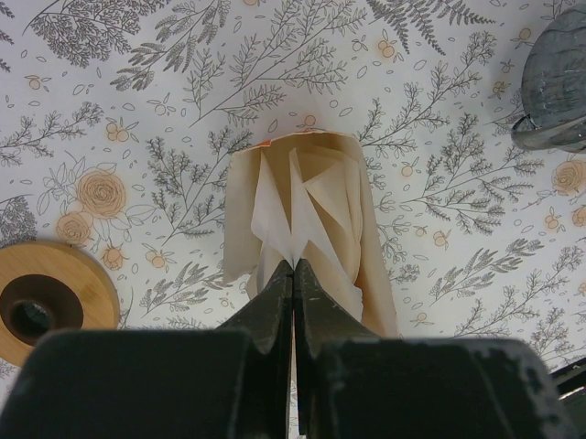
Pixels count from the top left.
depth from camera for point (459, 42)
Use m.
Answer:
0.272 m
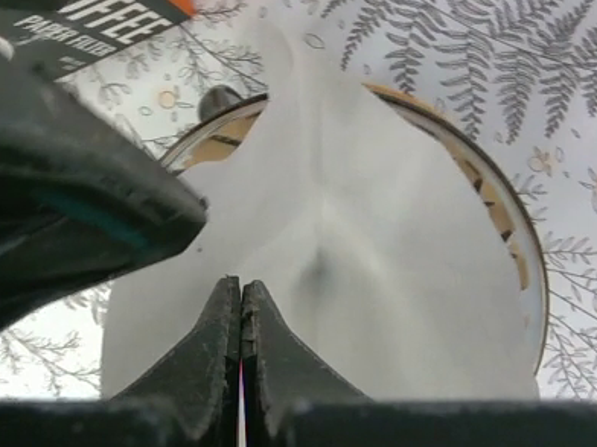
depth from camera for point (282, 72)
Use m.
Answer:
0.305 m
